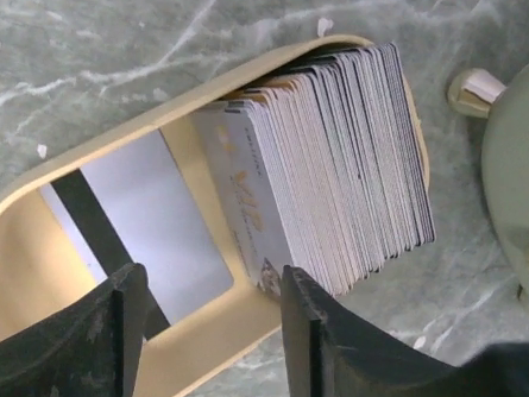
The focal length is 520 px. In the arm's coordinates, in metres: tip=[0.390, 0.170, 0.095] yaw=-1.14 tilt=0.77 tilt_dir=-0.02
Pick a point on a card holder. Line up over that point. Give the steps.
Card holder: pixel (29, 277)
Where the gripper would land: (145, 221)
Error right in the picture ~ -0.049 m
Error up in the picture ~ -0.020 m
Picture right, in the arm's axes = (cos(yaw), sin(yaw)) = (cos(-1.14), sin(-1.14)) = (0.418, -0.909)
Picture up, in the arm's axes = (-sin(yaw), cos(yaw)) = (0.909, 0.418)
Move = error right * picture right + error up * picture up = -0.049 * (0.418, -0.909) + (-0.020) * (0.909, 0.418) = (-0.039, 0.036) m
Target = tip + move = (0.390, 0.170) + (-0.039, 0.036) = (0.351, 0.206) m
Length of the move = sqrt((-0.039)**2 + 0.036**2) = 0.053 m
Lined up to begin with (within 0.02 m)? 0.053 >= 0.02, so no
